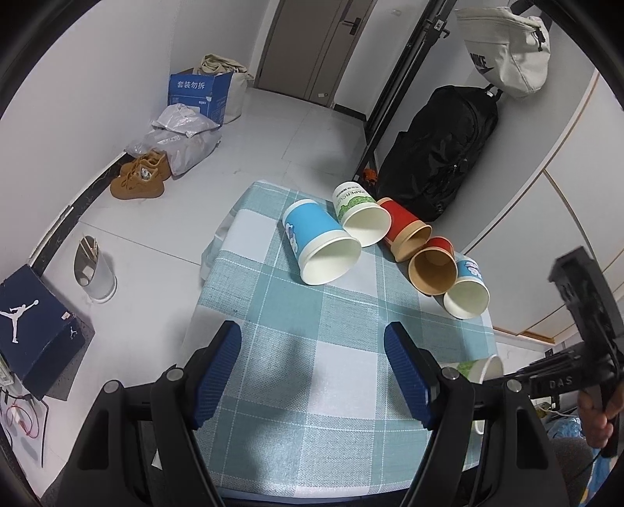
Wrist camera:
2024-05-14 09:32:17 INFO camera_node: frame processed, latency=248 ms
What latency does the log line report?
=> The log line reports a latency of 248 ms.
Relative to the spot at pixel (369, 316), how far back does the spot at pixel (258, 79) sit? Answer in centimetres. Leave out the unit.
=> 165.4
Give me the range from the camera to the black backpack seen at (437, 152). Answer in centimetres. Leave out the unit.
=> 46.8
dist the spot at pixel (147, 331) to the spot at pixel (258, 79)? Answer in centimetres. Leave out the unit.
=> 256.1
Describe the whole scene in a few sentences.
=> A small table covered with a checkered cloth stands in a room with white walls and a shiny pale floor, and several colorful paper cups lie on it. Black gripper jaws with blue pads reach in from the bottom, and a hand holds another black device at the right. Bags, boxes and a pair of brown shoes are placed around the room, with a closed door at the back.
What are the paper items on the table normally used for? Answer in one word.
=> Drinking
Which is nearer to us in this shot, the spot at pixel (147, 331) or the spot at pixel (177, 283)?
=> spot at pixel (147, 331)
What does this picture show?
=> It shows a gripper's view of paper cups lying on a cloth-covered table in a room with bags, boxes and shoes on the floor.
